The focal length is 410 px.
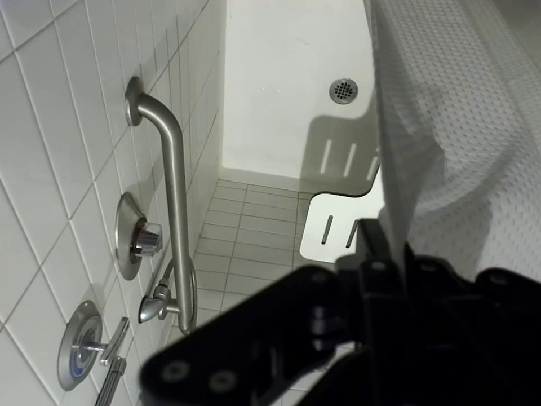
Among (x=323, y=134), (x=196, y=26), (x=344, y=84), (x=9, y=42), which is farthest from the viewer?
(x=323, y=134)

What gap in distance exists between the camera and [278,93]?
65.26 inches

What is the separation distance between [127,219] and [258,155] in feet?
3.830

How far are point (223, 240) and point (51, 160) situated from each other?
1.175 m

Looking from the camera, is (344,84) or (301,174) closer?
(344,84)

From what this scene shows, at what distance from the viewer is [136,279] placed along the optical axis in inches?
35.43

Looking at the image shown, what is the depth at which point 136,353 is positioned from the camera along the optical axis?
996 millimetres

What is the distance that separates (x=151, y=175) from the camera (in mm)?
894

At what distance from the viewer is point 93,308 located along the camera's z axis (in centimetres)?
69.4

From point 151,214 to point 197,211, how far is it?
1.986ft

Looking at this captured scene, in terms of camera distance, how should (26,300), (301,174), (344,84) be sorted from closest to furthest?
(26,300), (344,84), (301,174)

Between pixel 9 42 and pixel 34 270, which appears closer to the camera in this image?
pixel 9 42

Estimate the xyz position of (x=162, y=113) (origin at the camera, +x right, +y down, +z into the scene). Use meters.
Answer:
(-0.188, -0.157, 0.739)

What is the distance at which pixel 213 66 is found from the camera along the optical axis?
1402mm

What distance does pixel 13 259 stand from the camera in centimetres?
46.9

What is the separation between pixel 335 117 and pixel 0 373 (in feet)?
4.761

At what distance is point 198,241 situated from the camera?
1.640 metres

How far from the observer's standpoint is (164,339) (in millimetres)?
1270

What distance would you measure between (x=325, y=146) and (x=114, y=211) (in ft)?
4.036

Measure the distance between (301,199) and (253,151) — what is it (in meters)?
0.303

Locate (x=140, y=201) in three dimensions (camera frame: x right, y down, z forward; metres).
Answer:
(-0.257, -0.004, 0.849)

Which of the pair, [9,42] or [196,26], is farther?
[196,26]

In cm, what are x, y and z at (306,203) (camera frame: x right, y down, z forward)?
(16.5, 0.1, 185.8)
